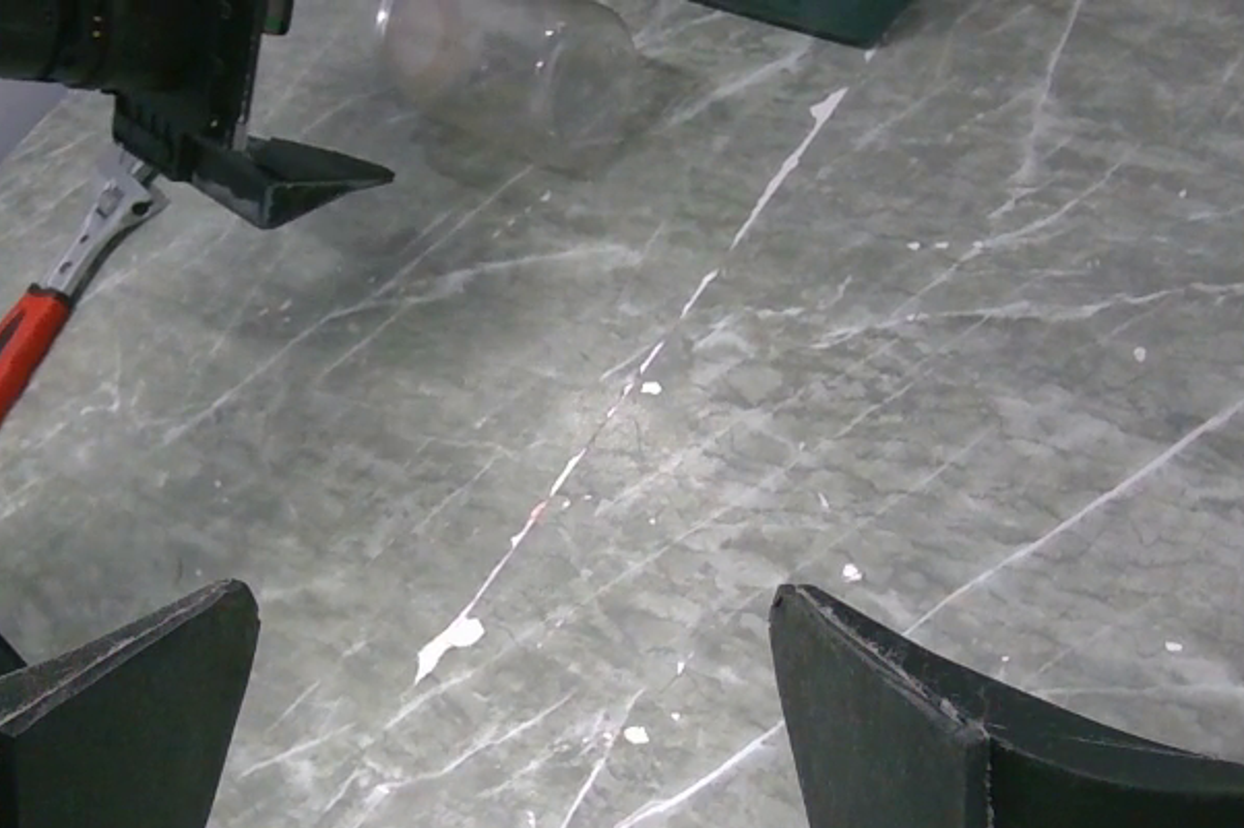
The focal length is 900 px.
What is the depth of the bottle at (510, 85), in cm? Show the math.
True size ≈ 12.6 cm
Edge pixels: (395, 85), (639, 85)
Apparent size = 639 - 395 = 244 px
Depth = focal length × true size / apparent size = 900 × 12.6 / 244 = 46.5 cm
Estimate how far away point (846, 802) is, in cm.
11.2
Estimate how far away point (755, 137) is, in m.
0.417
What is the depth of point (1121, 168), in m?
0.353
